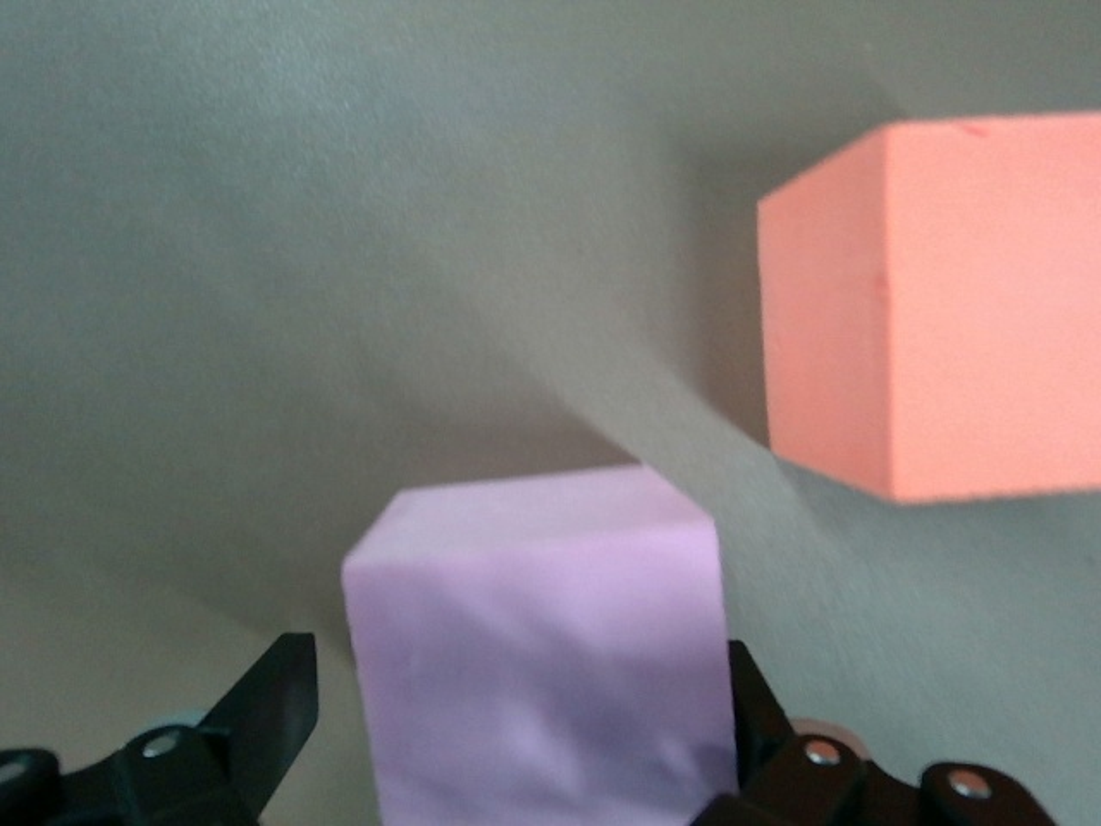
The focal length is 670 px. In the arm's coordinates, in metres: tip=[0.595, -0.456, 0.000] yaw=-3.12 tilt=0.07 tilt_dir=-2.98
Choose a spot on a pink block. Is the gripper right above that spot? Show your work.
Pink block: at (541, 654)
Going straight down, the gripper lands at: (514, 672)
Error right in the picture: about 0.005 m
Error up in the picture: about 0.028 m
Picture right, in the arm's axes = (cos(yaw), sin(yaw)) = (cos(-3.12), sin(-3.12)) = (-1.000, -0.022)
Picture up, in the arm's axes = (-sin(yaw), cos(yaw)) = (0.022, -1.000)
Move = error right * picture right + error up * picture up = 0.005 * (-1.000, -0.022) + 0.028 * (0.022, -1.000) = (-0.004, -0.028) m
New position = tip + move = (0.595, -0.456) + (-0.004, -0.028) = (0.591, -0.484) m
Length of the move = sqrt((-0.004)^2 + (-0.028)^2) = 0.028 m
Lined up (within 0.02 m)? 0.028 >= 0.02, so no
